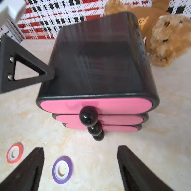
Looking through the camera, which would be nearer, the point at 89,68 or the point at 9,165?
the point at 89,68

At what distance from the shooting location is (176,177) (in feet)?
0.823

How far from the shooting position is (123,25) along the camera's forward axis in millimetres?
222

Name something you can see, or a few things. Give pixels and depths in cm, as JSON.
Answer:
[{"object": "black knobs", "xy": [89, 115], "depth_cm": 15.9}, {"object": "drawer", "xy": [124, 105], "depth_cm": 16.2}]

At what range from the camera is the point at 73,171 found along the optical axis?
0.886 feet

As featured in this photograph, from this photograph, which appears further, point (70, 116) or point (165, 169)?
point (165, 169)

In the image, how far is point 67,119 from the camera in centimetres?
22.5

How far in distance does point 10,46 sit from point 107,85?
0.452 ft

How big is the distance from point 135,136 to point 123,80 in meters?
0.191

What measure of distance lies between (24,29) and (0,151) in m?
0.662

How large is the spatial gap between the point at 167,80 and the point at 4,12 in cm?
42.1

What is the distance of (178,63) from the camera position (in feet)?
1.269

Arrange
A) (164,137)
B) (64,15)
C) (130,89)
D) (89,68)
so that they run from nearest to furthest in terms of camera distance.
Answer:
(130,89) → (89,68) → (164,137) → (64,15)

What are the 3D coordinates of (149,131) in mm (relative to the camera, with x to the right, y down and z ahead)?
(133, 86, 298)

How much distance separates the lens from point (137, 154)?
0.276 meters

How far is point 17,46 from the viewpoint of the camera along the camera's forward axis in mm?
127

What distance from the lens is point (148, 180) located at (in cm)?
6.6

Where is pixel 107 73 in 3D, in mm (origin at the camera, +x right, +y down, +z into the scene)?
(17, -31, 168)
